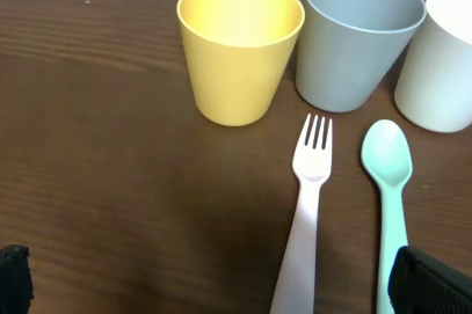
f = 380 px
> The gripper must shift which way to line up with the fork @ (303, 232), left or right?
Right.
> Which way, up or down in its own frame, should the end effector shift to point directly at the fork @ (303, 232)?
Down.
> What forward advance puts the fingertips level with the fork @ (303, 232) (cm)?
About 10.2 centimeters.
